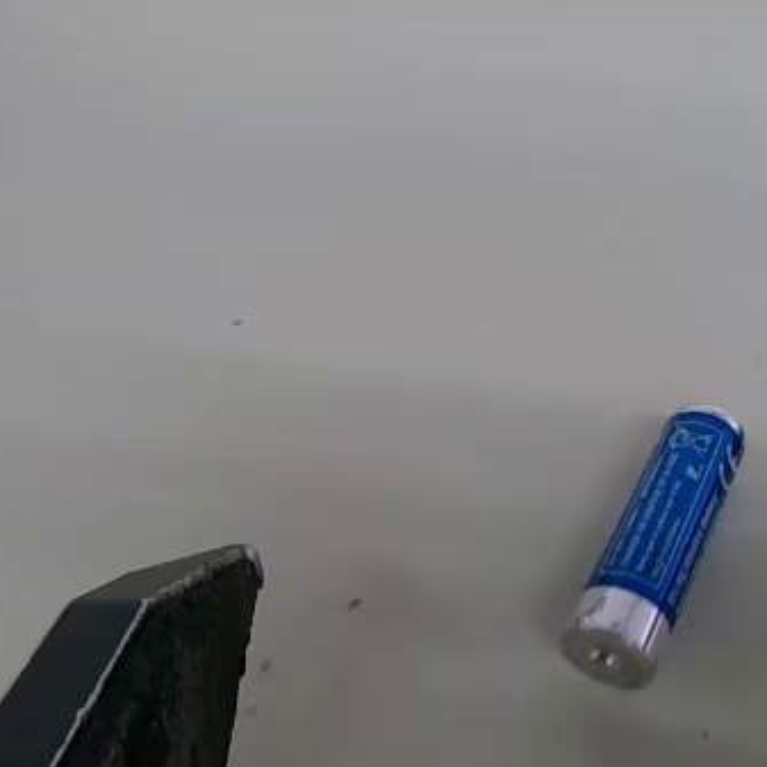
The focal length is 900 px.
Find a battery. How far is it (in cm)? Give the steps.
Location: (656, 542)
Edges: (615, 526), (696, 561)
Size in pixels = √((696 − 615)² + (561 − 526)²) = 88 px
True size ≈ 1.3 cm
Distance from the camera = focal length × true size ÷ size in pixels = 900 × 1.3 ÷ 88 = 13.3 cm
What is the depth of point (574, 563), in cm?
14.2
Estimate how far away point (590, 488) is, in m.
0.151
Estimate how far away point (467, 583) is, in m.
0.140
